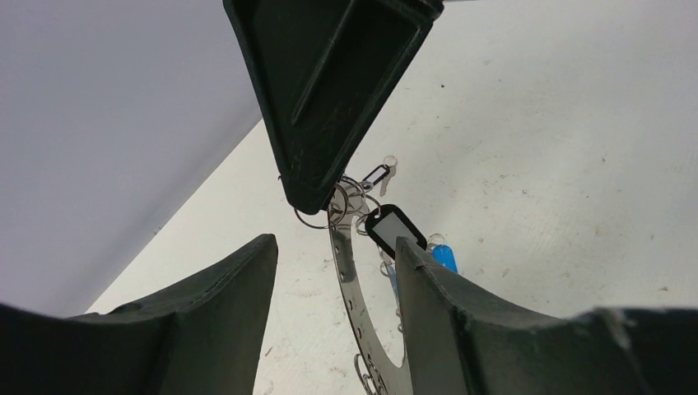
Answer right or left: which side of the gripper is the black-tagged key seen at [388, 224] on in the image? -> Right
Camera directions only: what left/right, up/down and forward/back move takes the black-tagged key seen at [388, 224] to the silver key seen at [391, 160]? Measure in centimetres. -> 4.2 centimetres to the right, 7.1 centimetres up, 32.6 centimetres forward
